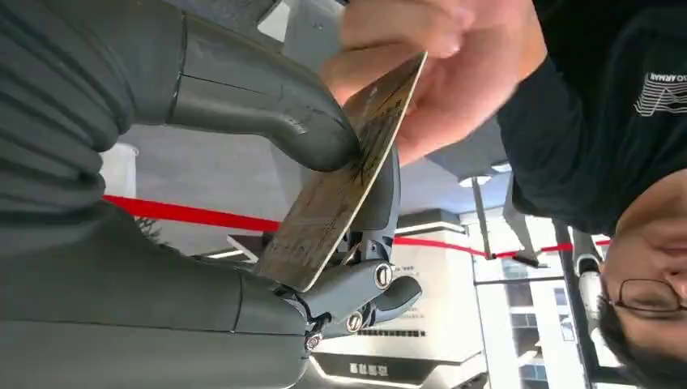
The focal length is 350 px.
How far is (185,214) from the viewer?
1100 mm

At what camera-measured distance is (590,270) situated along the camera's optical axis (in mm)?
1535

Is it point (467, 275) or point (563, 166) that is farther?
point (467, 275)

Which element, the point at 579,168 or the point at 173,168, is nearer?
the point at 579,168

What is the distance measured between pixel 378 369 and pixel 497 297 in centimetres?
213.6

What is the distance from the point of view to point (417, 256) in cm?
554.1

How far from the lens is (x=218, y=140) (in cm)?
258.2

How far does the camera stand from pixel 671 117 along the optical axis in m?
0.542

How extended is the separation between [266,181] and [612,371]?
180.54 inches

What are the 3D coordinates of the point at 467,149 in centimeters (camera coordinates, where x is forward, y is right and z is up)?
(306.7, 107.8, 41.5)

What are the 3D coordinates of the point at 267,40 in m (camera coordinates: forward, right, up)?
(1.582, -0.345, 0.707)

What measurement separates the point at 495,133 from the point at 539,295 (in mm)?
3445

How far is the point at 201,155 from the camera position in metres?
2.827

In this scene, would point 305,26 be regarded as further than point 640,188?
Yes

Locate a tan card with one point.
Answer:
(348, 178)

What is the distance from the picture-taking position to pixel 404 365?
5126mm

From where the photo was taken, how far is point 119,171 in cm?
241.6

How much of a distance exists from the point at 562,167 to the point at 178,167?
10.138 feet
